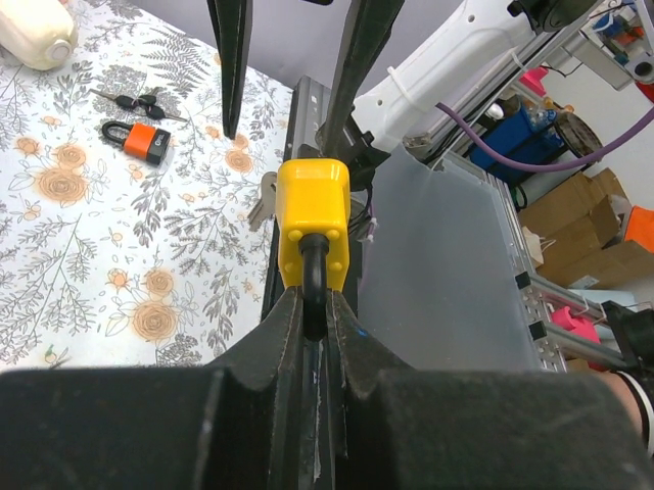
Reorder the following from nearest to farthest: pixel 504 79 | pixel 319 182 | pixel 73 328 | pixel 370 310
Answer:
pixel 319 182 < pixel 73 328 < pixel 370 310 < pixel 504 79

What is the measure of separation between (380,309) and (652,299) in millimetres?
1961

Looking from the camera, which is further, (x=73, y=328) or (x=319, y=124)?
(x=319, y=124)

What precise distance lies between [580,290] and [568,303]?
144.5 centimetres

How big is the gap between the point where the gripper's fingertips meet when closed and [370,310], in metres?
0.41

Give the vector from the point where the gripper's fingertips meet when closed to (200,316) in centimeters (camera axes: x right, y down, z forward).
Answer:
(-12.1, 5.2, 26.4)

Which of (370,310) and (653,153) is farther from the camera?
(653,153)

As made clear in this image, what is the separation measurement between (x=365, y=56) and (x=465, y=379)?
151 mm

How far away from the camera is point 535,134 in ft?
7.90

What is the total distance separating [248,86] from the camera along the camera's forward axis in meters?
0.66

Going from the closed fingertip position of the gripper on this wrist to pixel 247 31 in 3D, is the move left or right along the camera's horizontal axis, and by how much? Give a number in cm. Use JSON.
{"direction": "left", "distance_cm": 2.7}

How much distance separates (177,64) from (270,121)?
0.16 meters

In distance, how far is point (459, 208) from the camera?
818 mm

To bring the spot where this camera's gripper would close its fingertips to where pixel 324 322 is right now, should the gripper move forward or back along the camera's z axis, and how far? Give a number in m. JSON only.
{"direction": "back", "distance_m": 0.024}

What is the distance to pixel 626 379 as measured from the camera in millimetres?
745

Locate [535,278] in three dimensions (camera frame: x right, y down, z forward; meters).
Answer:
(0.425, 0.058, 0.780)

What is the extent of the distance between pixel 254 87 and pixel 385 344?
1.508ft

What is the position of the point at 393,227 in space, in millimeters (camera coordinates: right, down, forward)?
(124, -36, 667)

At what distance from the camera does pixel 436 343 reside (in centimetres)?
57.9

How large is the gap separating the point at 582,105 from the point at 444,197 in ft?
7.57

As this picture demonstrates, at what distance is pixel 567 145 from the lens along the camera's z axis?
6.865ft

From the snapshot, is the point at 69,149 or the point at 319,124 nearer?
the point at 69,149

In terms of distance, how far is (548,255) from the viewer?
207.5 cm

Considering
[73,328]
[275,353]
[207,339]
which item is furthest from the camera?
[207,339]

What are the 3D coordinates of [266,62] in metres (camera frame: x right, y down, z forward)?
(-0.096, -0.339, 0.726)

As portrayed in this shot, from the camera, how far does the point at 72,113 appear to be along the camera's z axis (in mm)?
456

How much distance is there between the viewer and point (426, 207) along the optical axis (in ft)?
2.46
